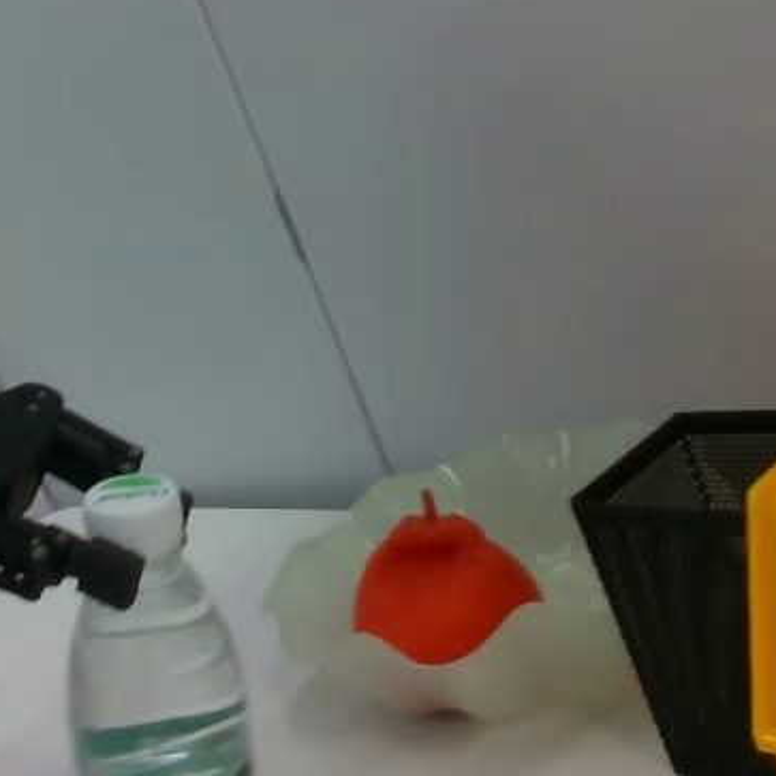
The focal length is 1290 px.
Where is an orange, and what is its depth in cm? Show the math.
Location: (445, 586)
Edges: (395, 648), (488, 539)
Apparent size = sqrt((488 - 395)^2 + (648 - 539)^2) = 143 px
Real size: about 6.2 cm
Distance from the camera = focal length * real size / apparent size = 1290 * 6.2 / 143 = 55.9 cm
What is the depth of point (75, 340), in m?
1.027
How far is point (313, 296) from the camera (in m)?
0.832
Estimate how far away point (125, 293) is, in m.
0.960
